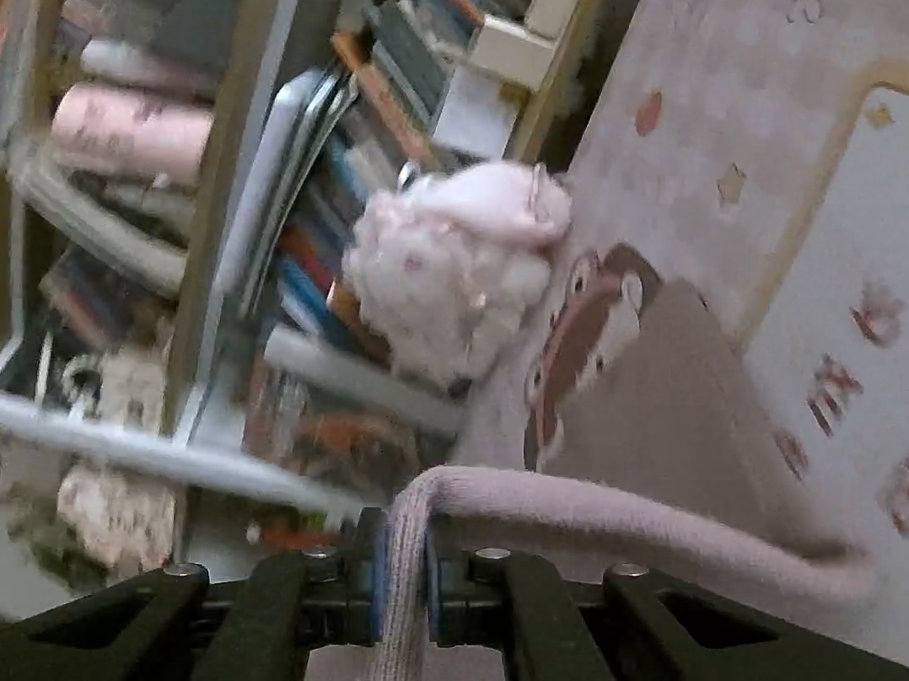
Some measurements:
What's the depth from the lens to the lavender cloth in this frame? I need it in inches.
About 7.1in
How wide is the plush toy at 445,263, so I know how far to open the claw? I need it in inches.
About 6.9in
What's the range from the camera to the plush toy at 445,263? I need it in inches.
About 21.0in
